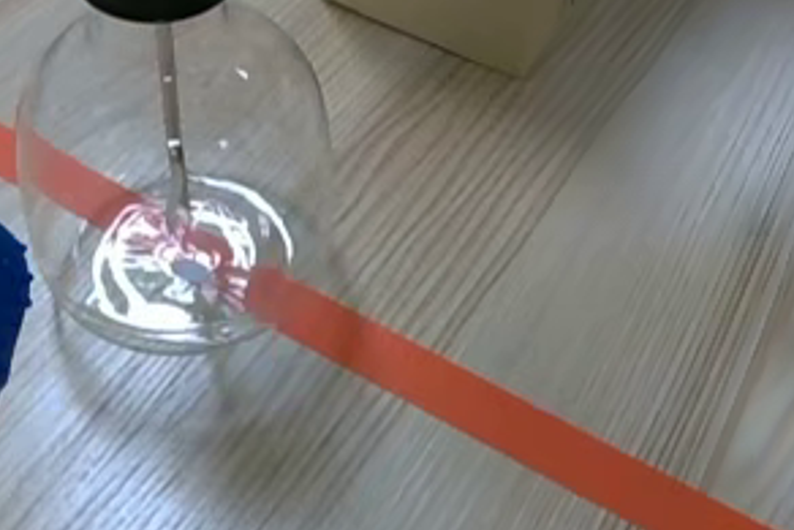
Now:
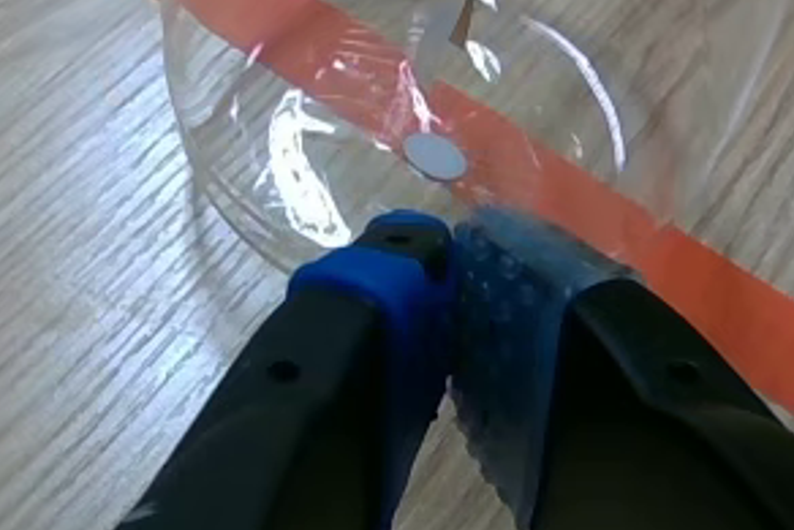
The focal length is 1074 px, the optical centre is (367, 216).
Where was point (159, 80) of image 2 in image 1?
[35, 241]
